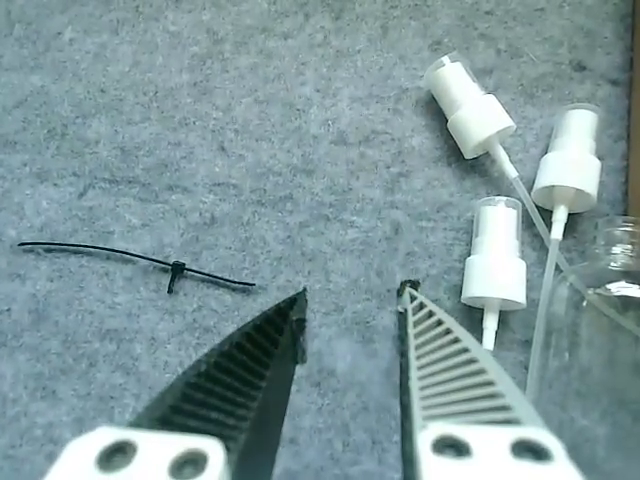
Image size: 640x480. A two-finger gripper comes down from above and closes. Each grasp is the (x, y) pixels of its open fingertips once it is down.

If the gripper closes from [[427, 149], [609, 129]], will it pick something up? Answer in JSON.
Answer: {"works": true}

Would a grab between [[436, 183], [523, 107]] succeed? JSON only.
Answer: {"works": true}

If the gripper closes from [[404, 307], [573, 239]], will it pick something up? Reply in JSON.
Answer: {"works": false, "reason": "blocked"}

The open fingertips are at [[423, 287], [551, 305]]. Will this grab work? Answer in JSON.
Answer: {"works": true}

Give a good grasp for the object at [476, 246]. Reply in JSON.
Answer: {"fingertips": [[431, 264], [547, 280]]}

